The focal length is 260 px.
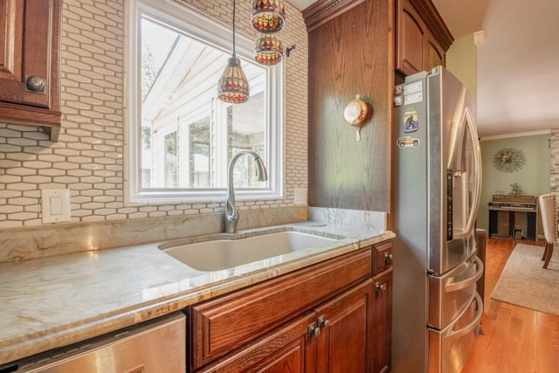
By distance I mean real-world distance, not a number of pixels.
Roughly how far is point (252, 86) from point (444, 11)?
154cm

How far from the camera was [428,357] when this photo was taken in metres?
1.41

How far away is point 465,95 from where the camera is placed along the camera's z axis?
5.10ft

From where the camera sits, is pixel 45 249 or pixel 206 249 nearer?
pixel 45 249

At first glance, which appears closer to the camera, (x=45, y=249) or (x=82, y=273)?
(x=82, y=273)

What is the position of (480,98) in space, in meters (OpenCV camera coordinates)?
(2.96, -1.29, 3.86)

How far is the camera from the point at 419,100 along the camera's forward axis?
4.66 feet

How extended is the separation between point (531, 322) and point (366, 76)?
101 inches

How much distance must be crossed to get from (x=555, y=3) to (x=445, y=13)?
0.70m

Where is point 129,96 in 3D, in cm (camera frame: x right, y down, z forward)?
(-65, -39, 113)

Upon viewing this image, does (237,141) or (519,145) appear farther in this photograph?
(519,145)

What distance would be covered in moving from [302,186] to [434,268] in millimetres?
929

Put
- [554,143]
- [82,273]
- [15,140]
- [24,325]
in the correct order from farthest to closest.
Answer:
[554,143]
[15,140]
[82,273]
[24,325]

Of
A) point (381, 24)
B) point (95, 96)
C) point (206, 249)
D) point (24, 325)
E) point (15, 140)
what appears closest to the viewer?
point (24, 325)

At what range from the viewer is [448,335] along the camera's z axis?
4.65ft

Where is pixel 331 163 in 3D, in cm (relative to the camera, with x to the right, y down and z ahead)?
(35, -15, 177)

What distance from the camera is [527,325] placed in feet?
7.29

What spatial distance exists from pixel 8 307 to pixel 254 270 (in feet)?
1.73

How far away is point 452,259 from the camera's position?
1.46 metres

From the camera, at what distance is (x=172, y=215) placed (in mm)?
1241

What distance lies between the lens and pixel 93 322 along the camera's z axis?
485 mm

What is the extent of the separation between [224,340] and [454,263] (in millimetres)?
1379

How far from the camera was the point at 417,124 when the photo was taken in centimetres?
142
